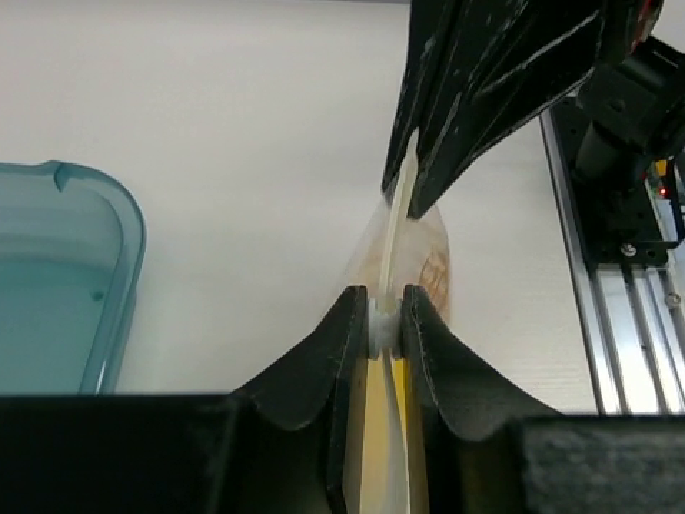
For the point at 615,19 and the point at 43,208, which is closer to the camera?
the point at 615,19

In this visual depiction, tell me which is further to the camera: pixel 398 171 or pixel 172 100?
pixel 172 100

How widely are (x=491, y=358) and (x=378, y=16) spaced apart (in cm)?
42.3

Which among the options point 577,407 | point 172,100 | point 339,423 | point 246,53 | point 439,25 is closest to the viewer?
point 339,423

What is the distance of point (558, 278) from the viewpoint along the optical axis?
451 millimetres

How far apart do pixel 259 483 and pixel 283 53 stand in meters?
0.605

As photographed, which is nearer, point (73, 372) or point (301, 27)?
point (73, 372)

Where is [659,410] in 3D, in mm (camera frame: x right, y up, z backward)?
(228, -110, -390)

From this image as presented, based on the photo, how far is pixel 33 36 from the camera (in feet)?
2.019

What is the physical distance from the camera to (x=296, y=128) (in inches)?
21.31

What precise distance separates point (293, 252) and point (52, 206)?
18.4 cm

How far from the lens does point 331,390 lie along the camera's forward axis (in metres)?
0.082

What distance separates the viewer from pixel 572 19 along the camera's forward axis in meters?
0.151

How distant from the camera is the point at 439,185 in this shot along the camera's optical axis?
6.34 inches

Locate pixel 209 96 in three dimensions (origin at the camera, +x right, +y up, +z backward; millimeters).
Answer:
(-133, 162, -565)

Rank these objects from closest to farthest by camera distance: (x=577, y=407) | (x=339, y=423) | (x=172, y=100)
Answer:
(x=339, y=423) < (x=577, y=407) < (x=172, y=100)

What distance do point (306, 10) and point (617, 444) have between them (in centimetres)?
68.0

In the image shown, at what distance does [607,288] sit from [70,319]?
0.423 m

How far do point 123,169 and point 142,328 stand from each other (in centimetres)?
16.3

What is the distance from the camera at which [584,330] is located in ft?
1.410

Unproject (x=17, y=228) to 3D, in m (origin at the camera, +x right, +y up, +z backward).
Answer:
(-0.253, 0.023, -0.450)

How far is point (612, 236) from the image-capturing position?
45.5cm

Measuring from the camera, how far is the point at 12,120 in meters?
0.549
